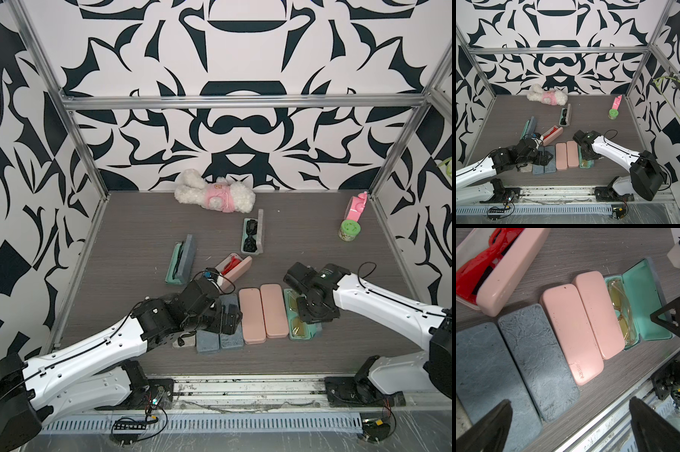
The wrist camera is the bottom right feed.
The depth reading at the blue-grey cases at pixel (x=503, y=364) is 16 cm.
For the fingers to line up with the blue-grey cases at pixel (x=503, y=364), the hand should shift 8 cm left.
